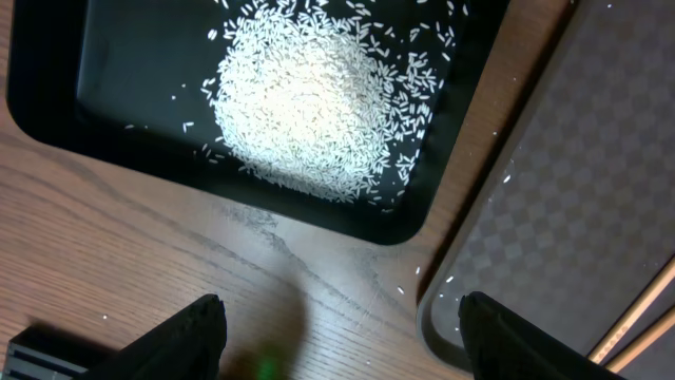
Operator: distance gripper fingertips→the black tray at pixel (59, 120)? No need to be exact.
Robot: 25 centimeters
